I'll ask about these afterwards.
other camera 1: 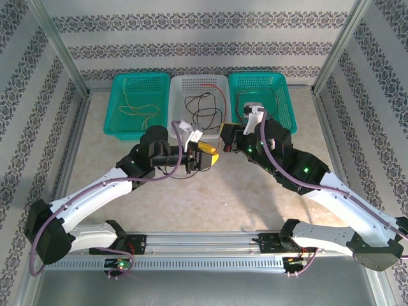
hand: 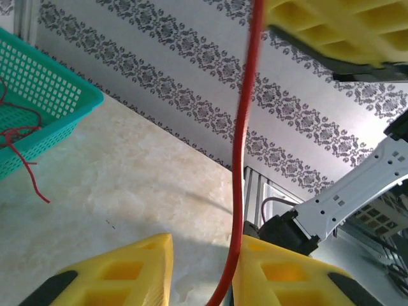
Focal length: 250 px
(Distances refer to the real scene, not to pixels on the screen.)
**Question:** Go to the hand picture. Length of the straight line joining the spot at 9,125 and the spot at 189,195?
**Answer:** A straight line from the spot at 9,125 to the spot at 189,195 would be 35.8 cm long.

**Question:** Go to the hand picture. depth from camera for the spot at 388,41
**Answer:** The depth at the spot at 388,41 is 6.7 cm.

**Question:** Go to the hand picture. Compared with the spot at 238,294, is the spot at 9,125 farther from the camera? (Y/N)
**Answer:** Y.

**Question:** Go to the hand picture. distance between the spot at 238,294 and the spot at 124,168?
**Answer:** A string stretched from the spot at 238,294 to the spot at 124,168 would measure 45.7 cm.

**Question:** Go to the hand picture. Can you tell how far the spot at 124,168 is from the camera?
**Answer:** The z-distance from the camera to the spot at 124,168 is 50.5 cm.

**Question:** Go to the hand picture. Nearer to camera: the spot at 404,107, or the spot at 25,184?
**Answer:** When the spot at 404,107 and the spot at 25,184 are compared by distance to the camera, the closer is the spot at 25,184.

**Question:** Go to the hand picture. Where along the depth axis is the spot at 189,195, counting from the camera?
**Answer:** The distance between the lens and the spot at 189,195 is 53.8 cm.

